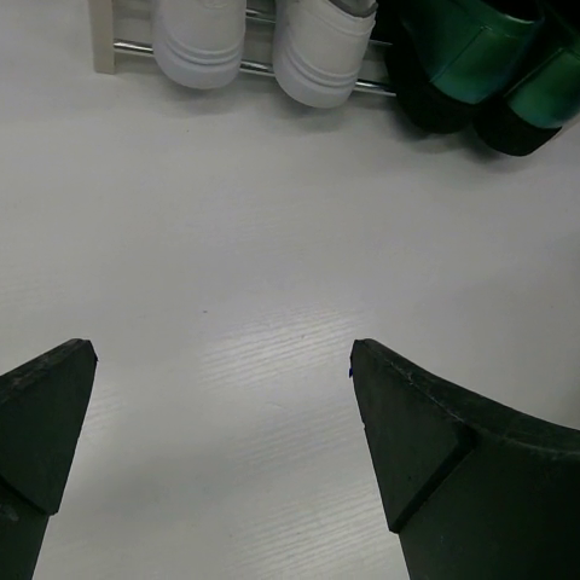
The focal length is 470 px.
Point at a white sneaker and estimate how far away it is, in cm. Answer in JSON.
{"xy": [322, 35], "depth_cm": 34.0}
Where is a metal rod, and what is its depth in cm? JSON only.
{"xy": [125, 47], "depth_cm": 37.2}
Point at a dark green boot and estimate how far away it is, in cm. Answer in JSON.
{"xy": [576, 48], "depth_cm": 34.7}
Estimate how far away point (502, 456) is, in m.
0.07
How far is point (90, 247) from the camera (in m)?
0.35
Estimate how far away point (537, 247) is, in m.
0.45
